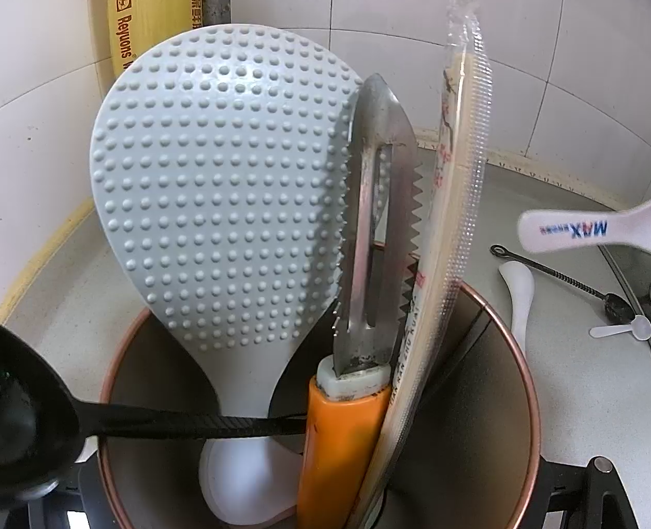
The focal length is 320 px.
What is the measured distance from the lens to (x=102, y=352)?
24.3cm

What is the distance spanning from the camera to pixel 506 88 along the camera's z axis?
39.7 cm

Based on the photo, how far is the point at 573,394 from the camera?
0.811 ft

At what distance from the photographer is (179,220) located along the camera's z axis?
0.272 ft

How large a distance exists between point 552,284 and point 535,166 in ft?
0.755

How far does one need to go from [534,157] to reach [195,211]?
1.911 ft

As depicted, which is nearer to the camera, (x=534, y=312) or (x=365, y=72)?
(x=534, y=312)

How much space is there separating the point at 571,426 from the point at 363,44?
1.836 ft

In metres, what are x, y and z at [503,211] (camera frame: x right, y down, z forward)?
(0.318, -0.103, 0.508)

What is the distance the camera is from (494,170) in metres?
0.494

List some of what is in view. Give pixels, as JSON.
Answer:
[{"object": "orange-handled peeler", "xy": [356, 359]}, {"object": "utensil cup", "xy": [495, 489]}, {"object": "dotted rice paddle", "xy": [221, 192]}]

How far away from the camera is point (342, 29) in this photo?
393mm

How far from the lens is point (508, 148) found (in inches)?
18.29

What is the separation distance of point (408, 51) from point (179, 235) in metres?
0.482

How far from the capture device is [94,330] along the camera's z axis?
0.257 metres

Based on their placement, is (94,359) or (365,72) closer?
(94,359)

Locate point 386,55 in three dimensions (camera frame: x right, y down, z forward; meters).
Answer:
(0.096, -0.326, 0.414)

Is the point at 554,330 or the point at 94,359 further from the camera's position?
the point at 554,330
